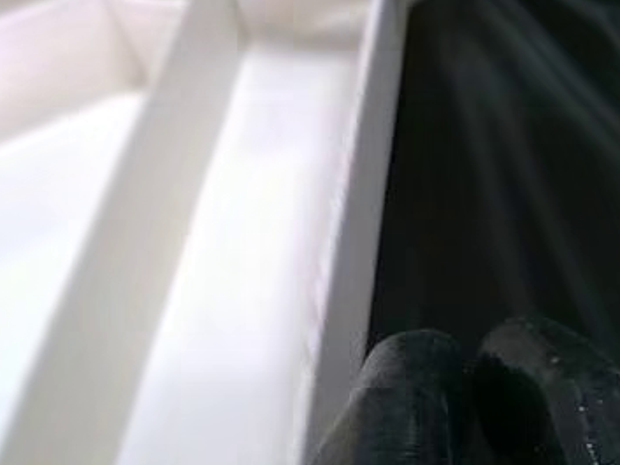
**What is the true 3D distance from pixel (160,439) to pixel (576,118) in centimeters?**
14.6 cm

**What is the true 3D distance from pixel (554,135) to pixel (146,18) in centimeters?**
12.8 cm

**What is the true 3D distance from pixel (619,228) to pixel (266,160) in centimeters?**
10.8 cm

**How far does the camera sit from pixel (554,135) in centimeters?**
20.5 cm

